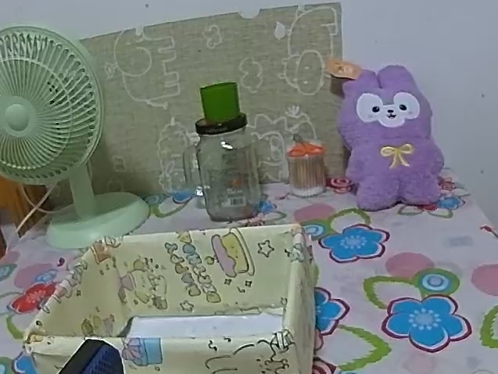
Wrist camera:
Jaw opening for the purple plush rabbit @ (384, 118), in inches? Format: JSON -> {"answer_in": 4.6}
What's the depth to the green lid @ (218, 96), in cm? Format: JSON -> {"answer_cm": 60.9}
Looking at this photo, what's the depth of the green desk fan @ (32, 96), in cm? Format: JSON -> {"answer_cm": 49.6}
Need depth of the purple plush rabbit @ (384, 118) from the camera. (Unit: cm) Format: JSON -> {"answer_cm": 65.4}
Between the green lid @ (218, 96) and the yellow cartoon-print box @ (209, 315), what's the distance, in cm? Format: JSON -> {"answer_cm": 30.2}
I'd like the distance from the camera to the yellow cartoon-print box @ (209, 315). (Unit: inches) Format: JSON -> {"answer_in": 17.2}
